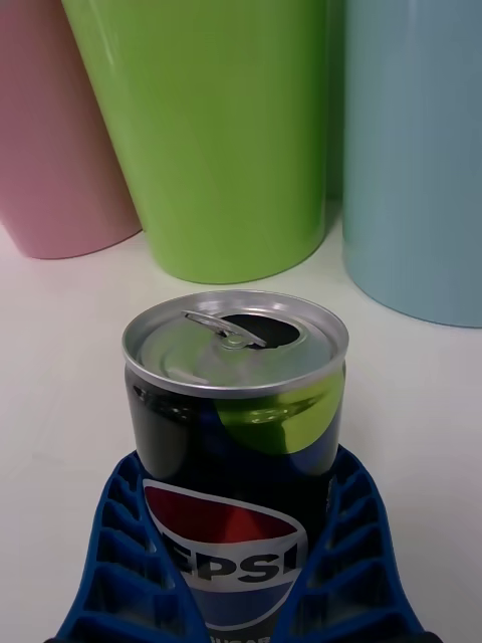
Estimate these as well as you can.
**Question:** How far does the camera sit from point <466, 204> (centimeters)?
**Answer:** 18.1

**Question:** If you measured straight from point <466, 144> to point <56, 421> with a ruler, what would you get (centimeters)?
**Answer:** 24.1

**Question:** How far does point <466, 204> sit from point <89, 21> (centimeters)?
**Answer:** 20.3

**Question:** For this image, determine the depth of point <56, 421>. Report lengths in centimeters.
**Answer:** 21.6

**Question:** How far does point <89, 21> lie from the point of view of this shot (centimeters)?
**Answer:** 19.4

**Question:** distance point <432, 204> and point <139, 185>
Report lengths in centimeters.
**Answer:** 17.5

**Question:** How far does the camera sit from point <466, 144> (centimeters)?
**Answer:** 16.5

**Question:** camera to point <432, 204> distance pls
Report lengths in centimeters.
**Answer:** 18.9

